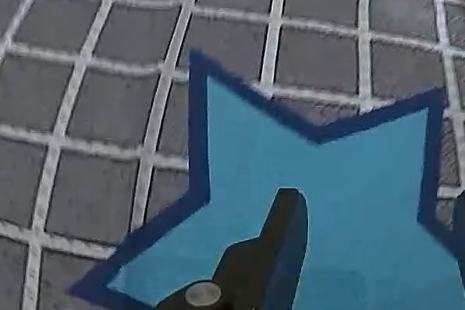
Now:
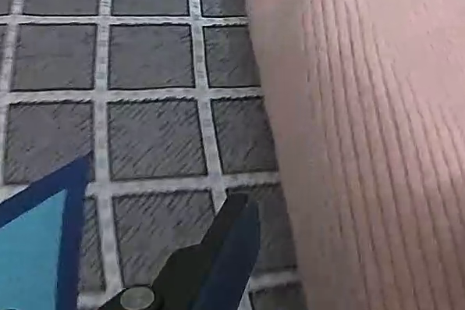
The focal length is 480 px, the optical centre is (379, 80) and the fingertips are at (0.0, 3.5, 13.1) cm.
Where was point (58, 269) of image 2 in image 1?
[423, 166]
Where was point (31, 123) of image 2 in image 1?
[391, 57]
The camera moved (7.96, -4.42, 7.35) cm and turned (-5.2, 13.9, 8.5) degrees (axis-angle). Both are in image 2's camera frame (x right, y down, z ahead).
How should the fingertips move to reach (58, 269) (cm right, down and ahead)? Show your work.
Same point in image 1: (423, 166)
Lens distortion: too large to triangulate
Depth ≈ 12.4 cm
Right of the camera ≈ -10.7 cm
Down from the camera ≈ 6.2 cm
Offset = (right, down, depth) − fingertips = (-10.7, 6.2, 12.4) − (0.0, 3.5, 13.1) = (-10.7, 2.7, -0.7) cm
Is that point where the fingertips would close? no
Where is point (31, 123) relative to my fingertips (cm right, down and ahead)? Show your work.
Same point in image 1: (391, 57)
Lens distortion: too large to triangulate
Depth ≈ 14.5 cm
Right of the camera ≈ -13.1 cm
Down from the camera ≈ 1.6 cm
Offset = (right, down, depth) − fingertips = (-13.1, 1.6, 14.5) − (0.0, 3.5, 13.1) = (-13.1, -1.9, 1.4) cm
Is that point where the fingertips would close? no
